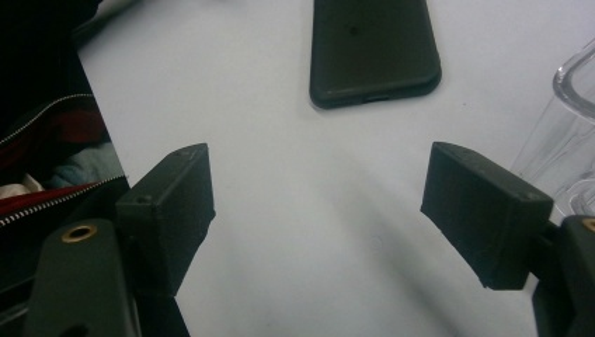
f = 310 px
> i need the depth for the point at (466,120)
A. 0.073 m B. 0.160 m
B
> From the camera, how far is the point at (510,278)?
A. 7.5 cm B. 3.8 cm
A
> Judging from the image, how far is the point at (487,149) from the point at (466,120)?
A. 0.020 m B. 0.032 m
A
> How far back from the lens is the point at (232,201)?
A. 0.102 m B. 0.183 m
B
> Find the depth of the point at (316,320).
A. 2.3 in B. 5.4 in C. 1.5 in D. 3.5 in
B
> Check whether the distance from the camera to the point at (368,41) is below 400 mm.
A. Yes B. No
A
